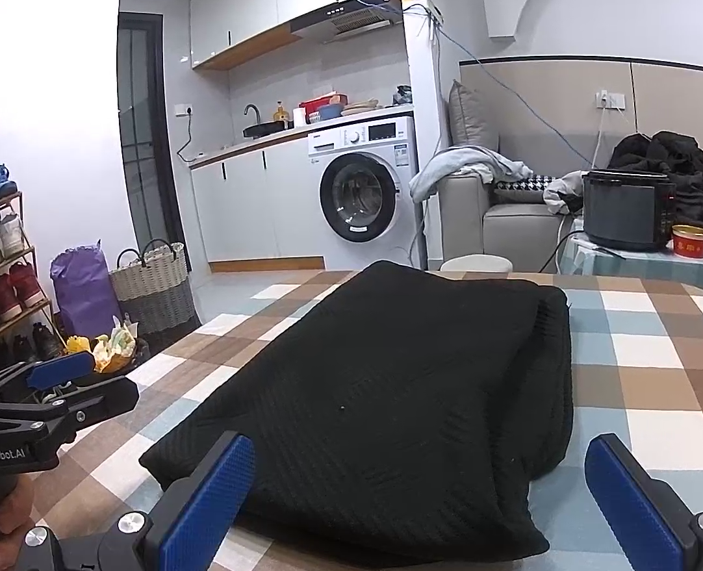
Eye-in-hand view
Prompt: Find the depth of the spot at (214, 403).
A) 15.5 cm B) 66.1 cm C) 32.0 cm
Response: C

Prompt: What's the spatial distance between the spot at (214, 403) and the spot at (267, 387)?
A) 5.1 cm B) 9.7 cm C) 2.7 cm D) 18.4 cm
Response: A

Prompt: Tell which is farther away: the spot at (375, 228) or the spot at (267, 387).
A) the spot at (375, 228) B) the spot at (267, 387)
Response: A

